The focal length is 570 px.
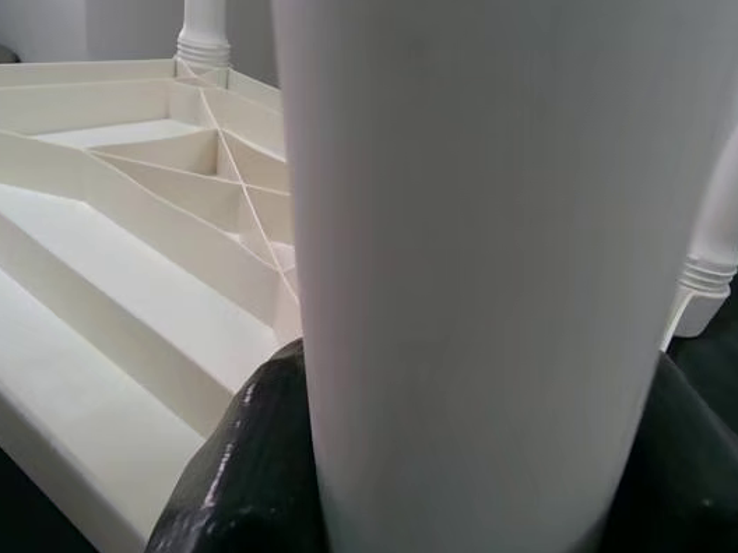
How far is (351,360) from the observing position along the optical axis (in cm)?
5.3

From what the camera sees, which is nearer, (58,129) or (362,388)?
(362,388)

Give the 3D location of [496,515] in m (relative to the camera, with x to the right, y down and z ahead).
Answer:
(0.013, 0.024, 0.054)

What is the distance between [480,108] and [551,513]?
40 millimetres

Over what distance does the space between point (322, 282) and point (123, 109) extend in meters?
0.414

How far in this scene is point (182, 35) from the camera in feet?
1.485

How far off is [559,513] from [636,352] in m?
0.018

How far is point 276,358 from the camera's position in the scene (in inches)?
2.92

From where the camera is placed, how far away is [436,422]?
52 millimetres

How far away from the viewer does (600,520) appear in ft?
0.196

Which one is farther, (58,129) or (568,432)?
(58,129)

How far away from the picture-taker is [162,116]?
1.422 ft

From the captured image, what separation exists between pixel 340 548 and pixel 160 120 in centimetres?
42.6

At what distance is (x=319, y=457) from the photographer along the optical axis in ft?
0.199

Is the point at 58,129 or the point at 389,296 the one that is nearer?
the point at 389,296

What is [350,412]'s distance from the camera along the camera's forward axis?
55 millimetres

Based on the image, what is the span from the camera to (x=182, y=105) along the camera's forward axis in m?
0.436

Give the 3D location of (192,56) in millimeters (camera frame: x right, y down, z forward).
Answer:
(-135, -169, 445)

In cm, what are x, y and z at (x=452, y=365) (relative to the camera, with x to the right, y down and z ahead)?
(0.7, 0.8, 5.0)
